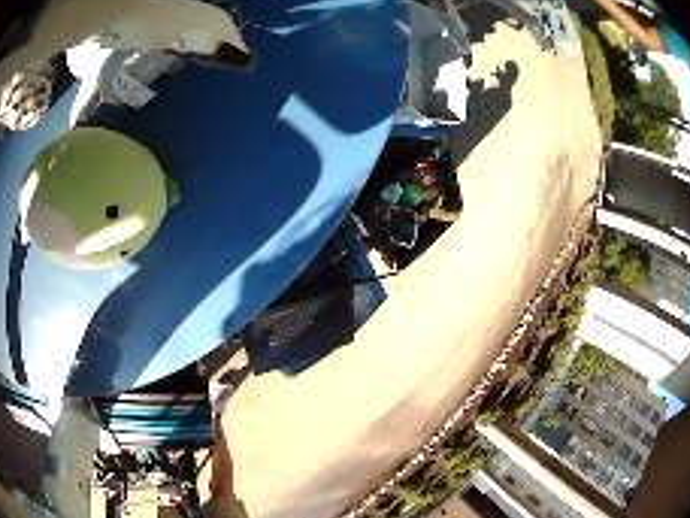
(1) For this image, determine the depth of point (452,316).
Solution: It's roughly 1.969 m from the lens.
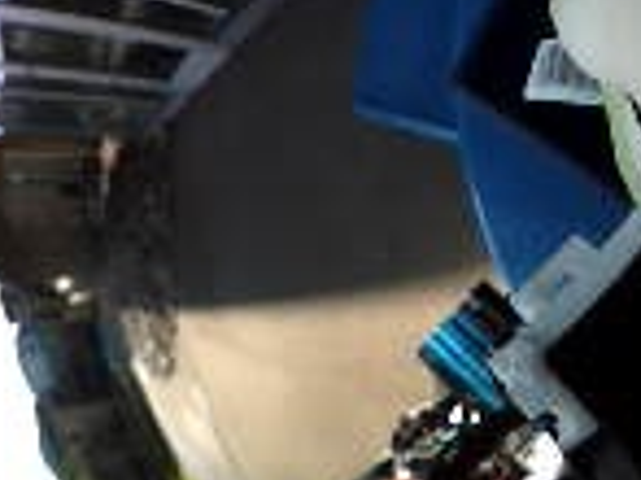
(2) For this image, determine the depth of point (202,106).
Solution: It's roughly 2.981 m from the lens.
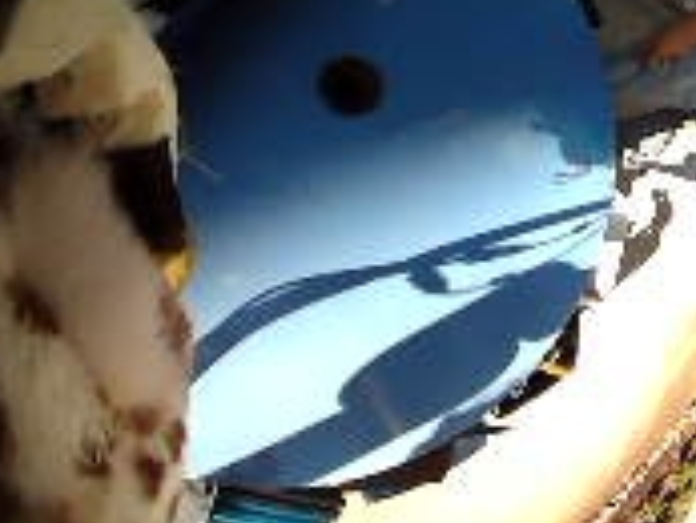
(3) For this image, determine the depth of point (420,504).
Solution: It's roughly 1.363 m from the lens.
